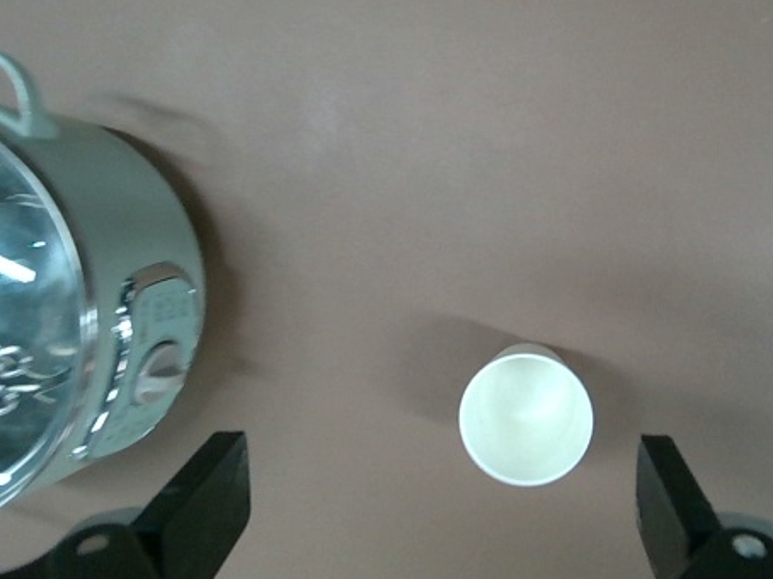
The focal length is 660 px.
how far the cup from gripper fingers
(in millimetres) 242 mm
